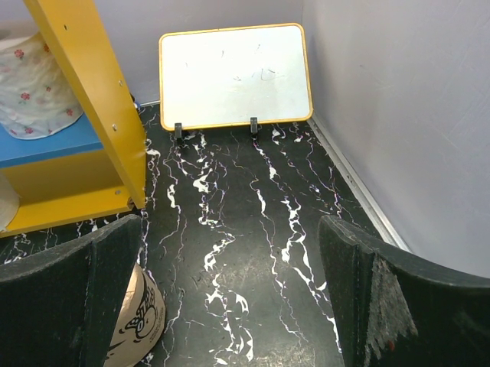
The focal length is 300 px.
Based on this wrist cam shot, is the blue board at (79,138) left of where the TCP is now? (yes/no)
yes
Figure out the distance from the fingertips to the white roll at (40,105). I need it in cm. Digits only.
35.5
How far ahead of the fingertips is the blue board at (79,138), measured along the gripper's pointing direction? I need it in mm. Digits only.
223
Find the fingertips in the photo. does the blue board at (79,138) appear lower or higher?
higher
